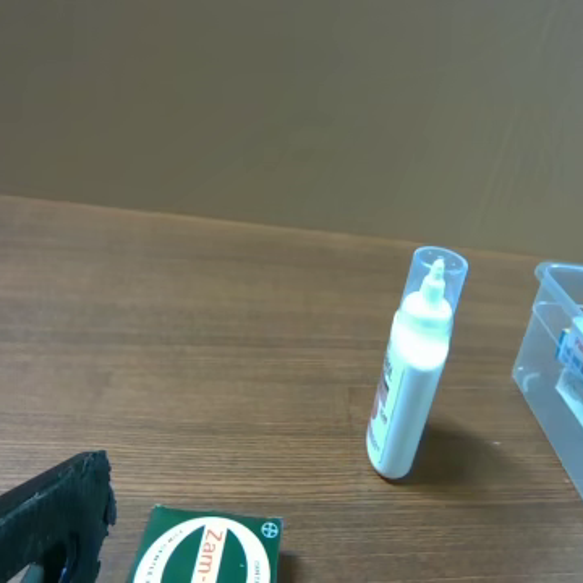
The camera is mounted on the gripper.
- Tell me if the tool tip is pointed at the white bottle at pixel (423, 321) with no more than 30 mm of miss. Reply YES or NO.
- NO
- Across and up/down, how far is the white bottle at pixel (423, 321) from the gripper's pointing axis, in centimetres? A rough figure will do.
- Right: 3 cm, down: 6 cm
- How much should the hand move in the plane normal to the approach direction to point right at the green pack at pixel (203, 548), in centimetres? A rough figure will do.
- Left: 7 cm, down: 13 cm
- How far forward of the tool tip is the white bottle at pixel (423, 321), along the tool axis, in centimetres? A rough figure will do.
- About 17 cm
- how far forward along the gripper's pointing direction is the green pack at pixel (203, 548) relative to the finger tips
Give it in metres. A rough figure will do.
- About 0.08 m
